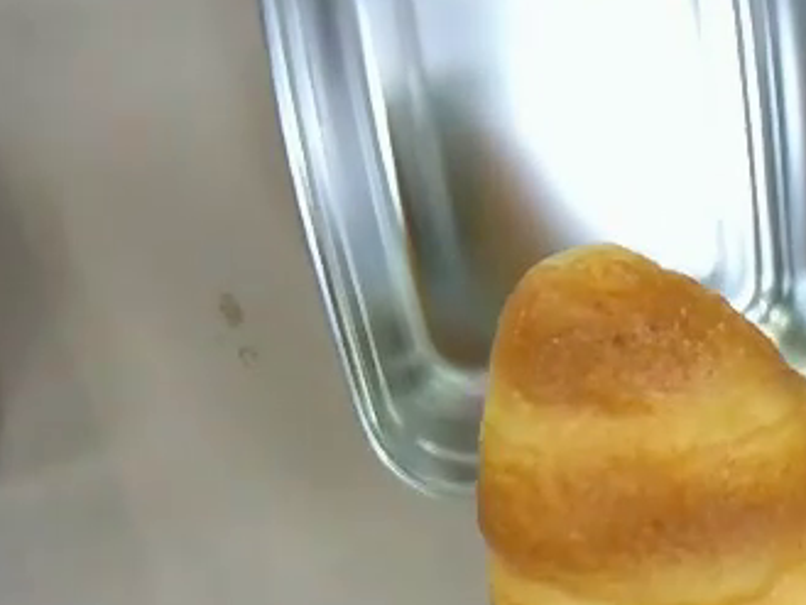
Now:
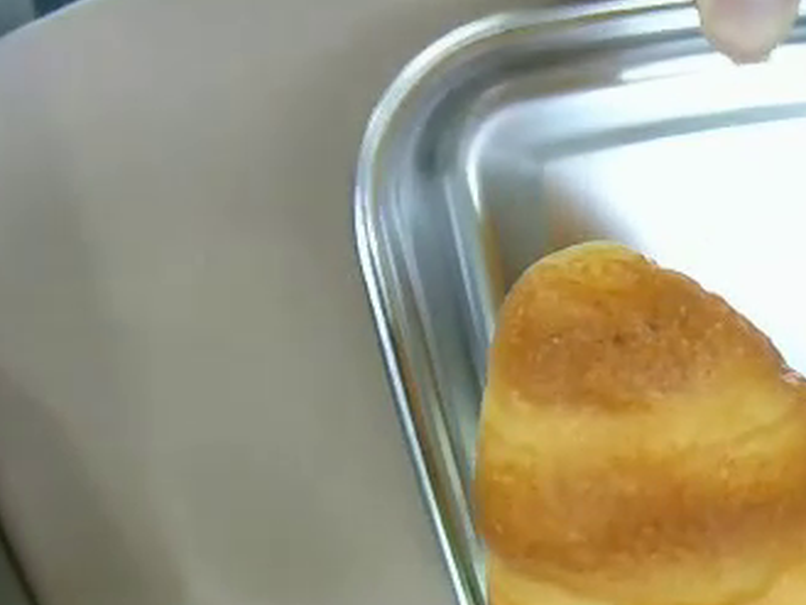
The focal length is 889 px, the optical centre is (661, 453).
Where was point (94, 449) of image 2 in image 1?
[11, 132]
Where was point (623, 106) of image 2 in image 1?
out of view
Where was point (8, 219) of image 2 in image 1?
out of view
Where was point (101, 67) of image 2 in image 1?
out of view
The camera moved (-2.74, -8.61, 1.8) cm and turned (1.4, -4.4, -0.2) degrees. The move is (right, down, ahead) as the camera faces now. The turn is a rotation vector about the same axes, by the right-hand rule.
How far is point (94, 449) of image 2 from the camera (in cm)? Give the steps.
Same point in image 1: (11, 132)
Lens distortion: too large to triangulate
Depth by eye ≈ 19.1 cm
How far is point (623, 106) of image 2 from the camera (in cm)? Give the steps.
Same point in image 1: out of view, so can't triangulate
Depth by eye ≈ 17.3 cm
